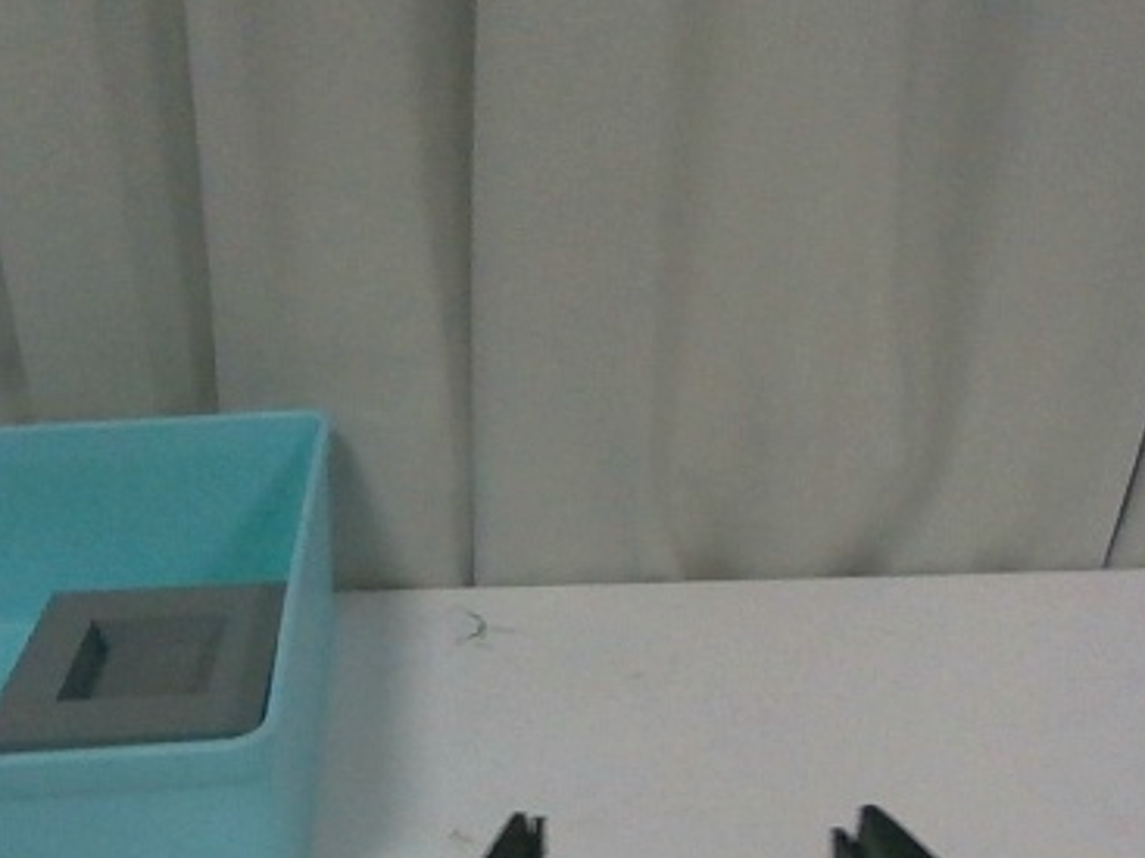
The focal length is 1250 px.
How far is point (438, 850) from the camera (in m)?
0.467
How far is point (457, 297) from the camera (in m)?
0.540
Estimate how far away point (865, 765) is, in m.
0.507
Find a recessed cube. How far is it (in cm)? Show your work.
Location: (120, 666)
Edge pixels: (12, 674), (273, 657)
Size in pixels = sqrt((273 - 12)^2 + (674 - 657)^2) = 262 px
Physical size: about 8.9 cm
Distance from the camera = focal length * physical size / size in pixels = 1250 * 8.9 / 262 = 42.5 cm
